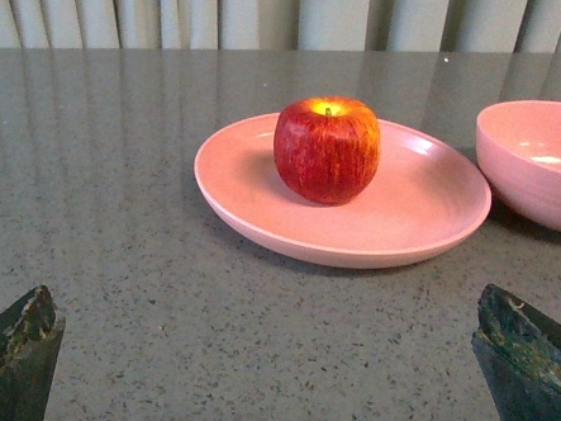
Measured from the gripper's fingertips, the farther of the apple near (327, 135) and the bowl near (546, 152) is the bowl.
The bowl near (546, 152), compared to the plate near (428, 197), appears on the right side in the image.
